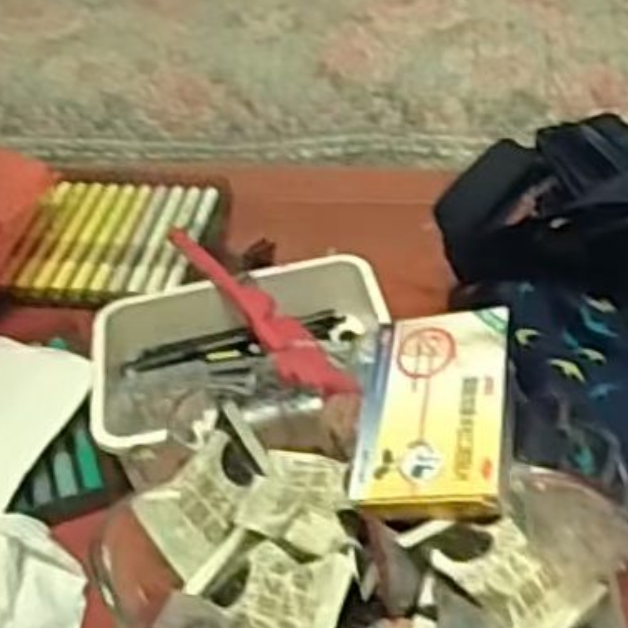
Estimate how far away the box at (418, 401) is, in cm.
46.0
